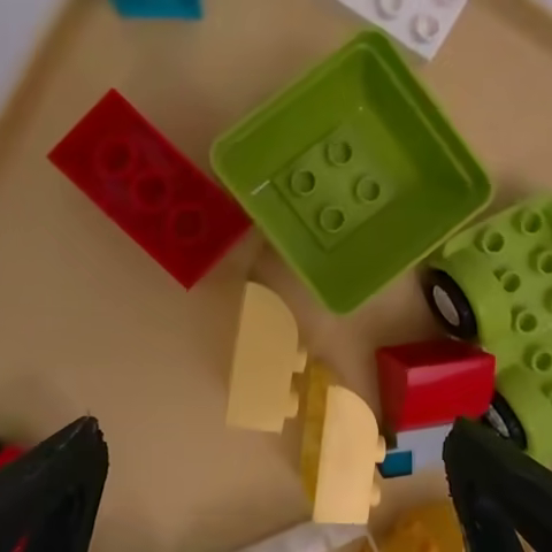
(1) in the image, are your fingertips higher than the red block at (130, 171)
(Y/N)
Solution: N.
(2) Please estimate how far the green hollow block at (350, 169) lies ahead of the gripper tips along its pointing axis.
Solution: 9.2 cm.
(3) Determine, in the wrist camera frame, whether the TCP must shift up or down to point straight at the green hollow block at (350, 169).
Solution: Go up to aim at the green hollow block at (350, 169).
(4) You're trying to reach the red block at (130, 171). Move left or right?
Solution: The answer is left.
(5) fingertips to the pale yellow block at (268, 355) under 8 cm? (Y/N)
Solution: Y.
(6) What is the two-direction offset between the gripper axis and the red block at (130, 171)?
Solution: The alignment correction needed for the red block at (130, 171) in the end effector's frame is 4.9 cm to the left and 3.8 cm up.
